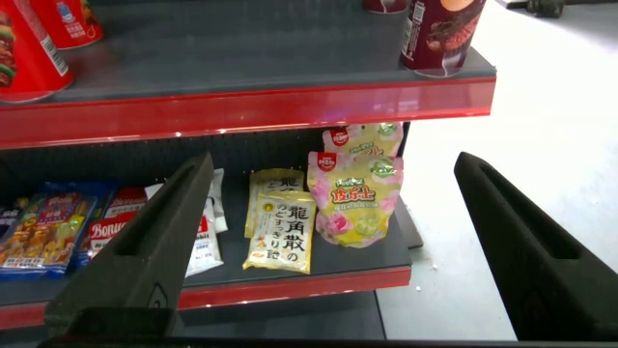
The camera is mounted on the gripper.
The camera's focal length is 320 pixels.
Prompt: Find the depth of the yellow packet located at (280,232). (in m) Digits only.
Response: 0.68

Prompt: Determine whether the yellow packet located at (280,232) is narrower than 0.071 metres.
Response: no

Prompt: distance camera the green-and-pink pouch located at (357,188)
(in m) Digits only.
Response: 0.60

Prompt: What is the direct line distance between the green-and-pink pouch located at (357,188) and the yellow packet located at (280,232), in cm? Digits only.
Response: 20

